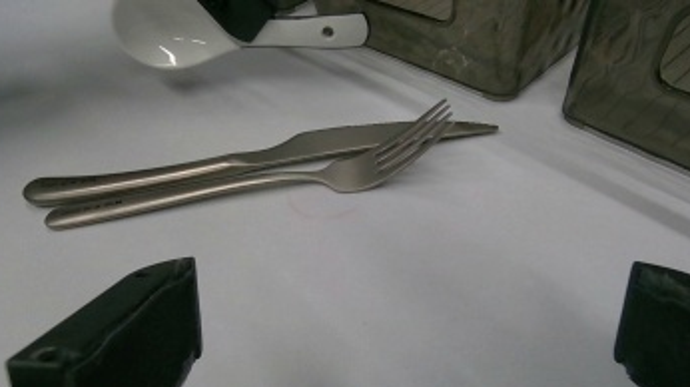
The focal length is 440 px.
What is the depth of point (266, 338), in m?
0.152
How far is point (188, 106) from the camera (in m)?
0.252
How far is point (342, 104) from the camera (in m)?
0.233
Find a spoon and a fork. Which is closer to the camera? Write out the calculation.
Spoon: pixel (170, 34), depth ≈ 23.4 cm
Fork: pixel (357, 174), depth ≈ 19.3 cm
Comparison: 19.3 < 23.4
Answer: fork
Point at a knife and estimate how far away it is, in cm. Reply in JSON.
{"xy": [314, 144], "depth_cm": 20.9}
